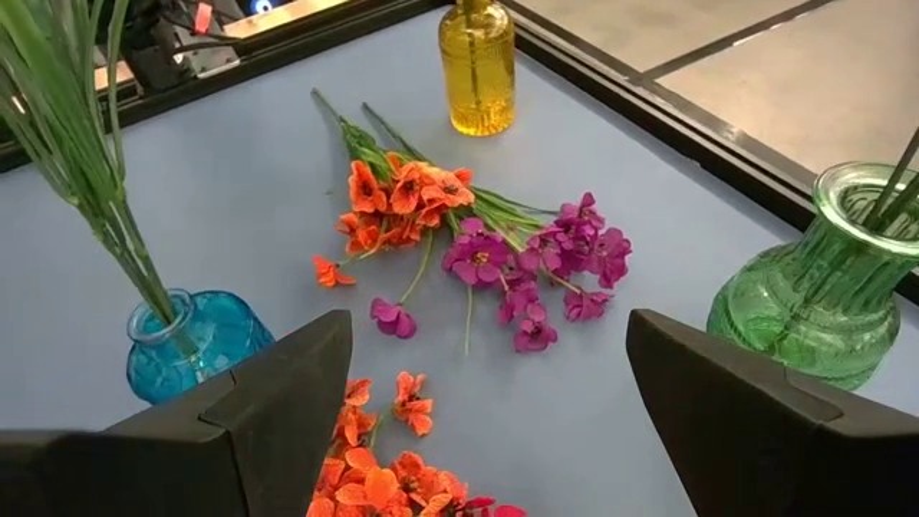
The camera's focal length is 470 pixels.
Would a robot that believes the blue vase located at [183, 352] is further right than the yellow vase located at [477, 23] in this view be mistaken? yes
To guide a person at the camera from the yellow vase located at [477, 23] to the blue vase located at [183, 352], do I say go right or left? left
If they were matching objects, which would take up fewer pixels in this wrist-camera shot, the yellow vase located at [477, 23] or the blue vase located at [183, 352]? the yellow vase
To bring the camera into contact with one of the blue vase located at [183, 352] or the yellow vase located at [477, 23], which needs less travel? the blue vase
